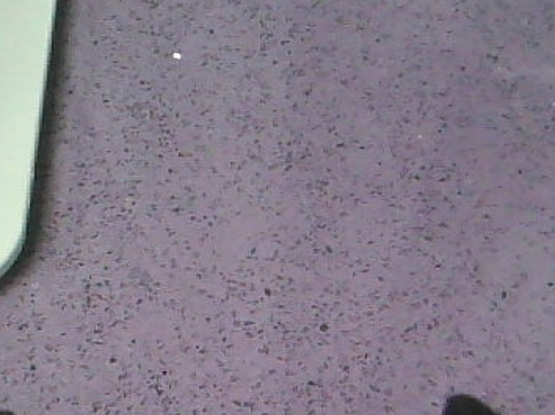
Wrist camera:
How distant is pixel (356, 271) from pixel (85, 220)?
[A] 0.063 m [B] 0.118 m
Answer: B
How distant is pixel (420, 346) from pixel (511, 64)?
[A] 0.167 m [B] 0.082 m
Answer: A
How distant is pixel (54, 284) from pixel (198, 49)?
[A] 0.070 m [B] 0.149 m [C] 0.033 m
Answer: B
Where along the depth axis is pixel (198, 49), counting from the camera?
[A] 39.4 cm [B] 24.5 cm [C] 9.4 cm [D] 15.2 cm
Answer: A
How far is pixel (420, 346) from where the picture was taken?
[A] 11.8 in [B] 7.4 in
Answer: A
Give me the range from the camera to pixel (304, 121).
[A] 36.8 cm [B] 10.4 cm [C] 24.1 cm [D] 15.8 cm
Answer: A
